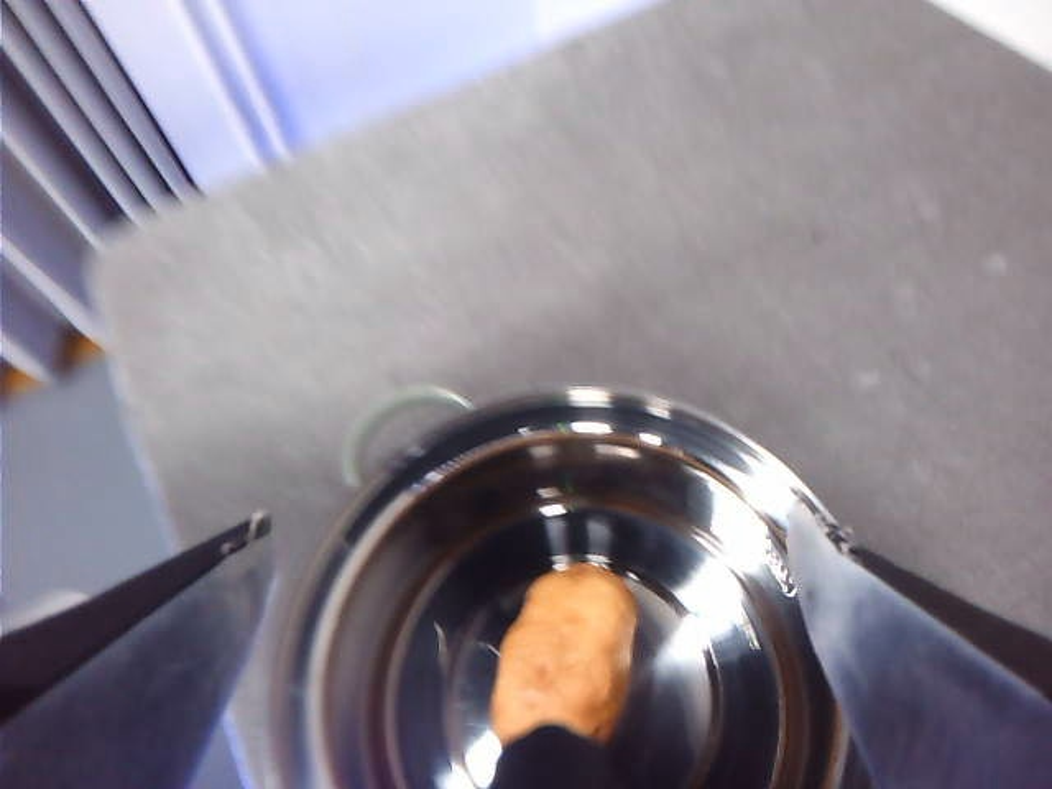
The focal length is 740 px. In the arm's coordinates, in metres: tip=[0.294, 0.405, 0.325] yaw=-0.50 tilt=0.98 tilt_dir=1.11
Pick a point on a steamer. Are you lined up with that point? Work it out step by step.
Steamer: pixel (441, 543)
Going straight down, the gripper lands at: (562, 777)
Gap right in the image ≈ -0.059 m
Gap up in the image ≈ 0.093 m
Image right, in the arm's axes = (cos(yaw), sin(yaw)) = (cos(-0.50), sin(-0.50)) = (0.878, -0.479)
Image up, in the arm's axes = (-sin(yaw), cos(yaw)) = (0.479, 0.878)
Move = gap right × image right + gap up × image up = -0.059 × (0.878, -0.479) + 0.093 × (0.479, 0.878) = (-0.007, 0.110) m
Target = tip + move = (0.294, 0.405) + (-0.007, 0.110) = (0.287, 0.515) m
Length of the move = √((-0.007)² + 0.110²) = 0.110 m
Lined up (within 0.02 m)? 0.110 ≥ 0.02, so no
